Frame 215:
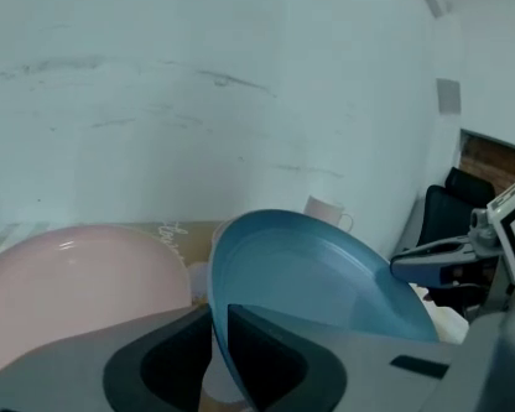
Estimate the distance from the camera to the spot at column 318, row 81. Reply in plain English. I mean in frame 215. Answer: It's 40.5 cm away.
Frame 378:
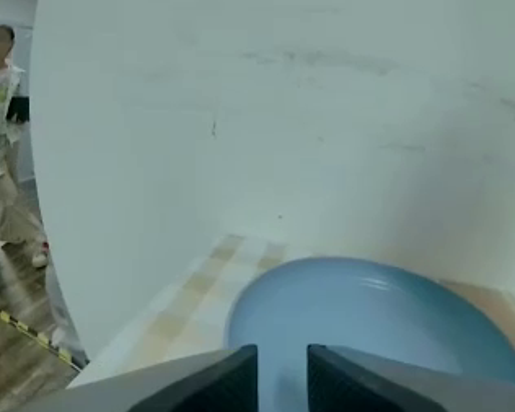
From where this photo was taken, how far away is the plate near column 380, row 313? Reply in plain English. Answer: 22.9 cm from the camera.
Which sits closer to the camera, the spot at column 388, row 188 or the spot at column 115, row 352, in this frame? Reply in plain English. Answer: It's the spot at column 115, row 352.
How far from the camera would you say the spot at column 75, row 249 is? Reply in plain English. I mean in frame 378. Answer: Around 55.3 cm.
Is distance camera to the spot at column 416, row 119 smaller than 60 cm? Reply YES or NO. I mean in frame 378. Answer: YES
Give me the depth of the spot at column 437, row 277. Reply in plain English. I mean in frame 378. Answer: That's 32.6 cm.
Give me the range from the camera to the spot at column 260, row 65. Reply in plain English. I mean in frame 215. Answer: Estimated at 32.5 cm.
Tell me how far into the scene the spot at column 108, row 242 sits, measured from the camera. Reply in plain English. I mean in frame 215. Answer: It's 19.6 cm away.
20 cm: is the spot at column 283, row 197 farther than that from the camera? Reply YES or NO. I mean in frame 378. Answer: YES
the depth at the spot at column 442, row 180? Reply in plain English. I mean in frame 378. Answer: 29.3 cm, roughly.
